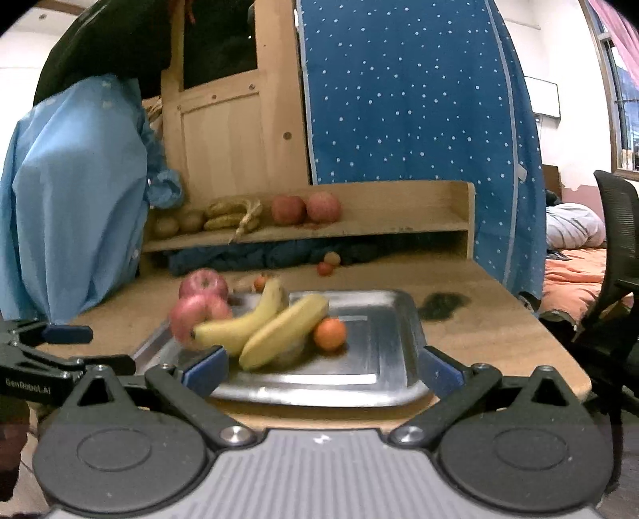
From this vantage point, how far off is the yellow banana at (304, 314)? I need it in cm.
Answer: 27.8 centimetres.
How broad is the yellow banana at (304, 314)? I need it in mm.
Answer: Approximately 30 millimetres.
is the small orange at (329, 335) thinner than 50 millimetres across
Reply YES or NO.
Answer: YES
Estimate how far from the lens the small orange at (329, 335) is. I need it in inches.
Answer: Close to 10.9 inches.
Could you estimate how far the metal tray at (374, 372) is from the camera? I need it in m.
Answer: Maybe 0.247 metres.
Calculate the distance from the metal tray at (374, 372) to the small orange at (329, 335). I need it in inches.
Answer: Estimated: 2.2 inches.
